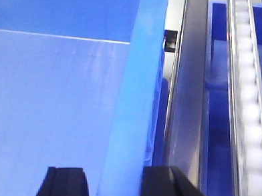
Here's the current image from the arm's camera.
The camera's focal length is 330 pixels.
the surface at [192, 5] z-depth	21.2 inches
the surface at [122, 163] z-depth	4.5 inches
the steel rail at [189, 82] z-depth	16.3 inches
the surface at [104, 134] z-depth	12.6 inches
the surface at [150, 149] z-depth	5.9 inches
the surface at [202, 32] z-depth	19.3 inches
